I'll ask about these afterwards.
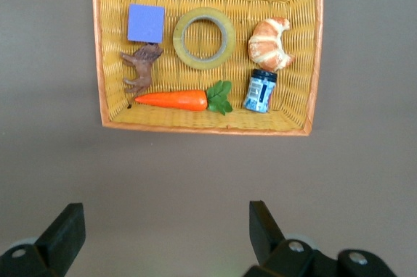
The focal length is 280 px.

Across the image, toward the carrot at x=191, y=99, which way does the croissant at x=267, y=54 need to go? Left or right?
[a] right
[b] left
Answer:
b
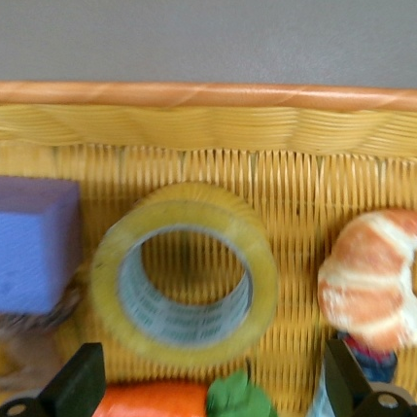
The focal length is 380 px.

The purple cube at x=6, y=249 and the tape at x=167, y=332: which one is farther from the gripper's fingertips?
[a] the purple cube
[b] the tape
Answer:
a
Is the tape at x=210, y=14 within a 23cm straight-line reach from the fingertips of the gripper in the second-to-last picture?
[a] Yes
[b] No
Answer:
b
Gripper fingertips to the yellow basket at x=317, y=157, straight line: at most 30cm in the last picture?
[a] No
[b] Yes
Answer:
b
